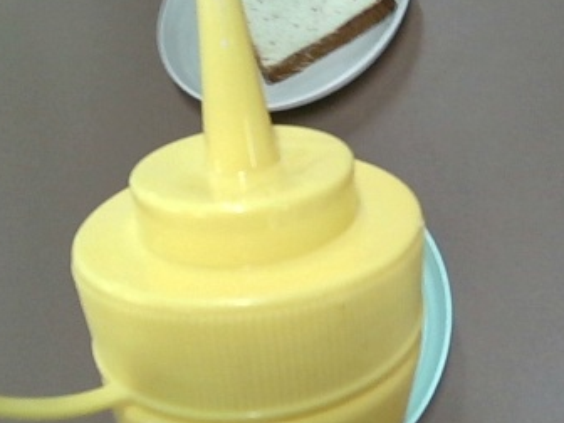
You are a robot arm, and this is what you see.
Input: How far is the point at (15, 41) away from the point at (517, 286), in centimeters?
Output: 49.7 centimeters.
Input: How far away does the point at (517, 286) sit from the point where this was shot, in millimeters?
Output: 365 millimeters.
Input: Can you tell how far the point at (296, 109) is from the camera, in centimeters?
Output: 47.6 centimeters.
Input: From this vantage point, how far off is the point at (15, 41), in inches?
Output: 24.4 inches.
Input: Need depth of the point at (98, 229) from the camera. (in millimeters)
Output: 110 millimeters.
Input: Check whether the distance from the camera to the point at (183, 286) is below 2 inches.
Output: No.
